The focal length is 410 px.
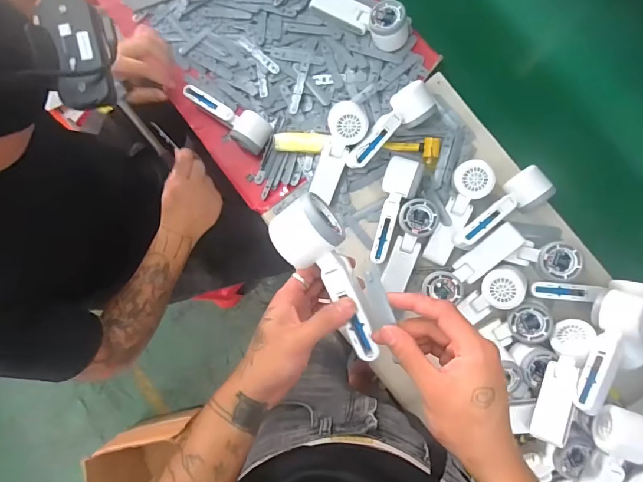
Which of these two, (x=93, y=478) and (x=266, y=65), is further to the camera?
(x=93, y=478)

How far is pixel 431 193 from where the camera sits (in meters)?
0.644

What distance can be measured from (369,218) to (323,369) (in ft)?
0.892

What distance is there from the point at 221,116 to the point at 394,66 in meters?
0.299

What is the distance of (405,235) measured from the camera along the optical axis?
2.088 ft

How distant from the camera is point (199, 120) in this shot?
2.342 ft

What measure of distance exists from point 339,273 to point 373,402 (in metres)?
0.316

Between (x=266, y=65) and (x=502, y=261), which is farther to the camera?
(x=266, y=65)

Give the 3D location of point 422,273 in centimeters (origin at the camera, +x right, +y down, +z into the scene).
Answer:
(16.2, 5.2, 65.6)

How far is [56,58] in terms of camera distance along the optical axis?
0.379m

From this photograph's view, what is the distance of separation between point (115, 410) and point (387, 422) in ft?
4.405

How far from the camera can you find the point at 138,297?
62.9cm

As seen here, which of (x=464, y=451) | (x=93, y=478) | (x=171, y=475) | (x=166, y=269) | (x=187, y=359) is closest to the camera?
(x=464, y=451)

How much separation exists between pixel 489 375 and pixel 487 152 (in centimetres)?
44.0

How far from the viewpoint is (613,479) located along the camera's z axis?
0.511 metres

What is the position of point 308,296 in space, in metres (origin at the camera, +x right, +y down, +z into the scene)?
(-0.013, 0.058, 0.426)

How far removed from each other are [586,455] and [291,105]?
677 millimetres

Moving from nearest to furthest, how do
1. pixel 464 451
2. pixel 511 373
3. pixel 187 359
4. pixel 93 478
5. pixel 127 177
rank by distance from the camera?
pixel 464 451, pixel 511 373, pixel 127 177, pixel 93 478, pixel 187 359

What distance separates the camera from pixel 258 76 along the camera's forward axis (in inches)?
27.74

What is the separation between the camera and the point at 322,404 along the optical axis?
591 mm

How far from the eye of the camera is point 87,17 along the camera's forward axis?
0.386 m

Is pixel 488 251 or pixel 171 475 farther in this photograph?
pixel 488 251

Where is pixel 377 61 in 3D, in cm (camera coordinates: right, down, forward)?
(9.2, -29.8, 67.7)
